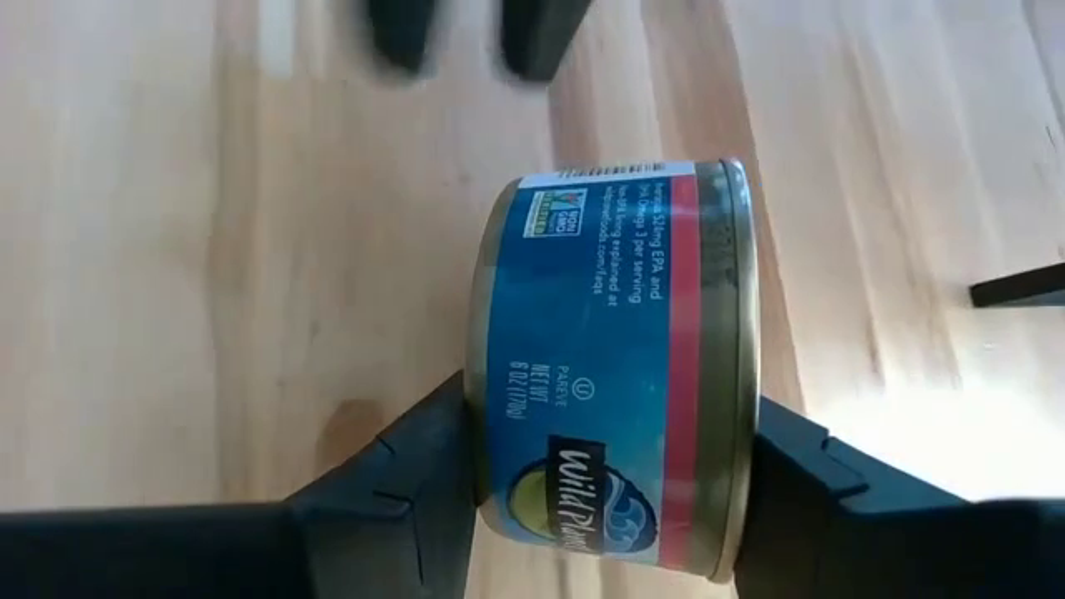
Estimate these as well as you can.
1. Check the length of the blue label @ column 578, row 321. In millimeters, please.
approximately 64 millimeters
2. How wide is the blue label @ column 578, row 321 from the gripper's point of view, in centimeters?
approximately 2.8 centimeters
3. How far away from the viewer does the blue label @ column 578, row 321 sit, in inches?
approximately 3.2 inches
